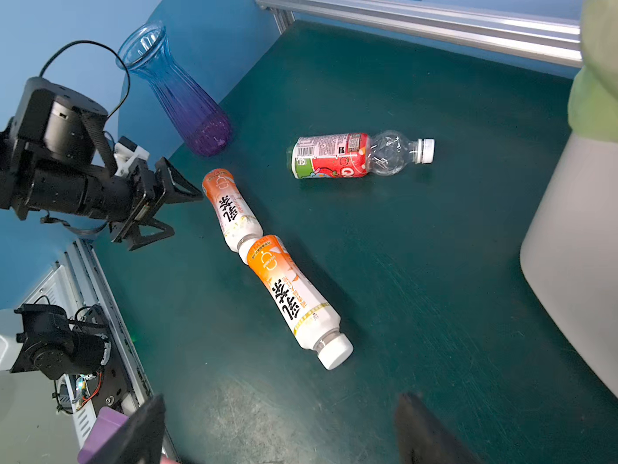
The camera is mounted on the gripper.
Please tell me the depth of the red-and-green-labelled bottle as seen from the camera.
43.1 centimetres
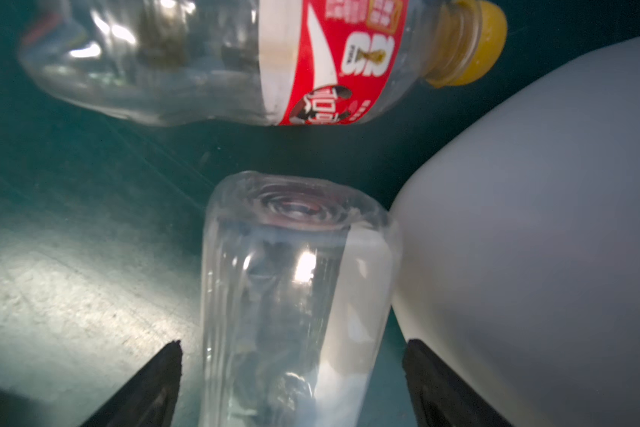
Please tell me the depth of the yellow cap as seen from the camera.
9.4 centimetres
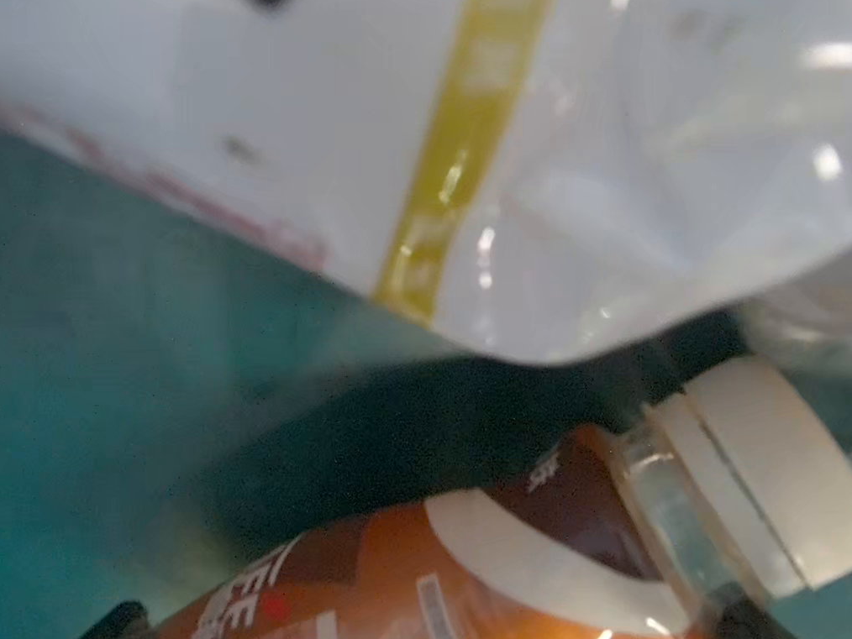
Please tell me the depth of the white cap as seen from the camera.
8.1 centimetres
